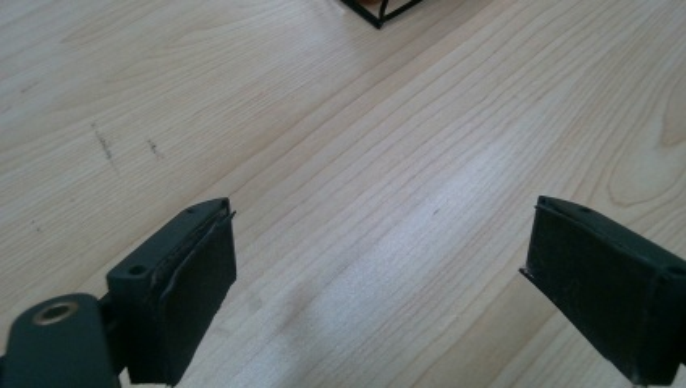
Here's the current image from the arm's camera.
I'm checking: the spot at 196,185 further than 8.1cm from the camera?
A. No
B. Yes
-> B. Yes
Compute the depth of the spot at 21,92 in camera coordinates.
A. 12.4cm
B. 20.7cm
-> B. 20.7cm
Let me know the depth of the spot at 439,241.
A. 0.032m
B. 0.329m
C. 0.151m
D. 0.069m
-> C. 0.151m
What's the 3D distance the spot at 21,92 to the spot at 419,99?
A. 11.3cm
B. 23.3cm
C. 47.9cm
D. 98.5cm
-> B. 23.3cm
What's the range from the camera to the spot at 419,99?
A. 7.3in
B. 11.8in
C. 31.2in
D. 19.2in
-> A. 7.3in
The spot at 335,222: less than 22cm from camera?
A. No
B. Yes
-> B. Yes
